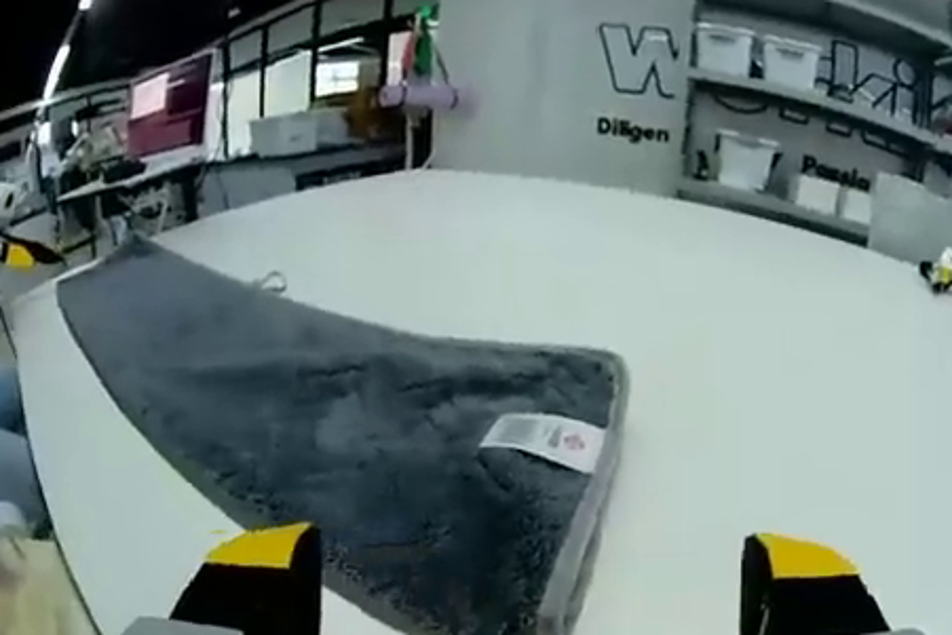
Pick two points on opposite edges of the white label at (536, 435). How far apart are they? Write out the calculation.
Real size ≈ 5.2 cm
Opposite edges: (491, 424), (602, 452)
Size in pixels = √((602 - 491)² + (452 - 424)²) = 114 px
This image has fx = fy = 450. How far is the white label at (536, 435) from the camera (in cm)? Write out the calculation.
Distance from the camera = focal length · real size / size in pixels = 450 · 5.2 / 114 = 20.5 cm
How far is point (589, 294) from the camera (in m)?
0.420
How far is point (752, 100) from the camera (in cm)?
208.7
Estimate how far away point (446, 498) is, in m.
0.170
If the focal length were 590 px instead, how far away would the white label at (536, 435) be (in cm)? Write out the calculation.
Distance from the camera = focal length · real size / size in pixels = 590 · 5.2 / 114 = 26.9 cm
